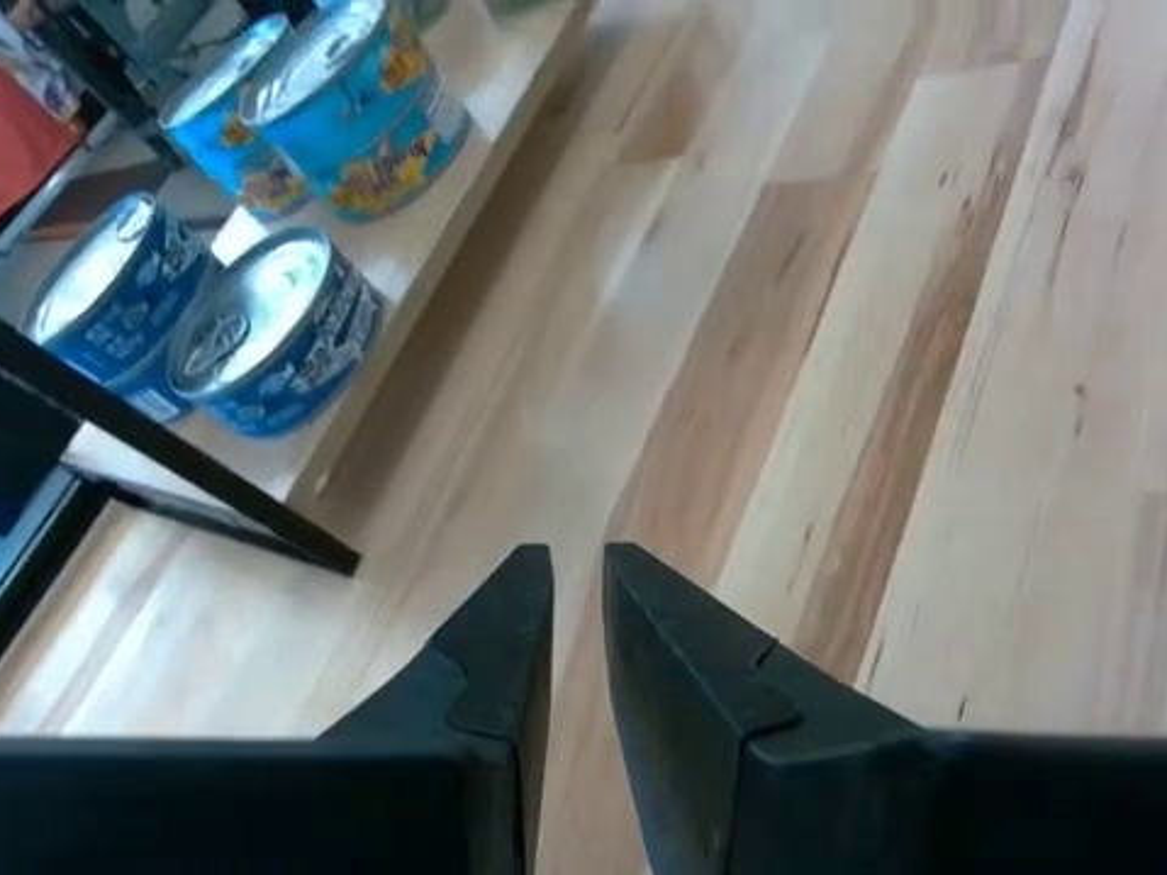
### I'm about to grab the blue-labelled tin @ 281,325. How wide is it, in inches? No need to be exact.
approximately 3 in

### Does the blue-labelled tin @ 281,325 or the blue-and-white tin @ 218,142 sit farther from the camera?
the blue-and-white tin

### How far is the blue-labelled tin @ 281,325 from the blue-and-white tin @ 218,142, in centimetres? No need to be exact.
approximately 16 cm

